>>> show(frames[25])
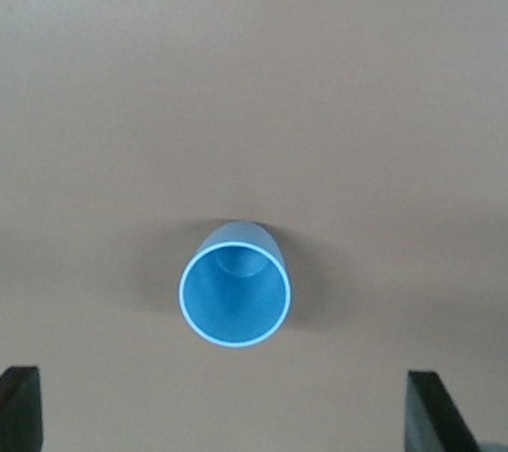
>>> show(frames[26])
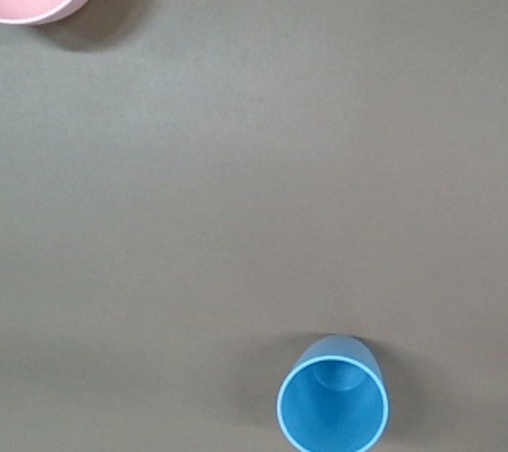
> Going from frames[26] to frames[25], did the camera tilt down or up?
down
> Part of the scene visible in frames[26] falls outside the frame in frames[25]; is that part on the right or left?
left
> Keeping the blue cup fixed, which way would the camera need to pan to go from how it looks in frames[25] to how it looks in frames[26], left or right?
left
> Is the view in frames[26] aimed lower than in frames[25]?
no
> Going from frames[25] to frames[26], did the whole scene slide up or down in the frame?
down
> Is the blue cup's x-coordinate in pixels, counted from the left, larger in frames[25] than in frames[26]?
no
